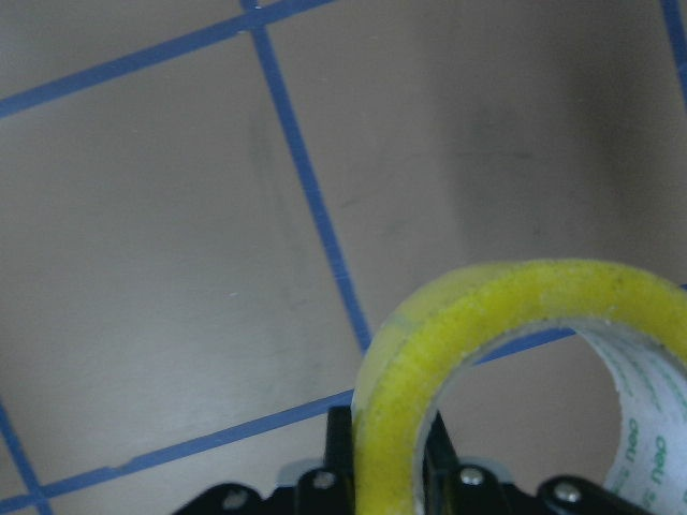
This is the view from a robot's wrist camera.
Of the point at x=645, y=489 and the point at x=85, y=208, which one is farther from the camera?
Answer: The point at x=85, y=208 is further.
